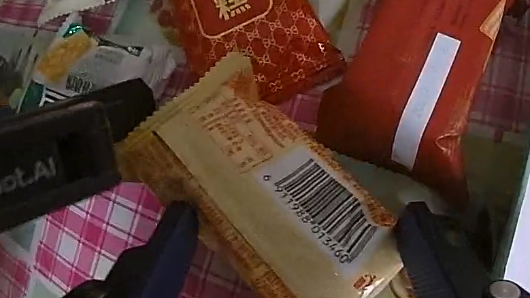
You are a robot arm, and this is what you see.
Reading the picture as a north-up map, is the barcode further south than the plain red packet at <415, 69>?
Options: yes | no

yes

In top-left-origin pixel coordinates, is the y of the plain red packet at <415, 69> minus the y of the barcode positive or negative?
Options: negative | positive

negative

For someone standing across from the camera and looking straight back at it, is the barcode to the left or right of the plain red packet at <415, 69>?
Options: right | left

right

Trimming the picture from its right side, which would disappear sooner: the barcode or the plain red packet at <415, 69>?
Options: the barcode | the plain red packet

the plain red packet

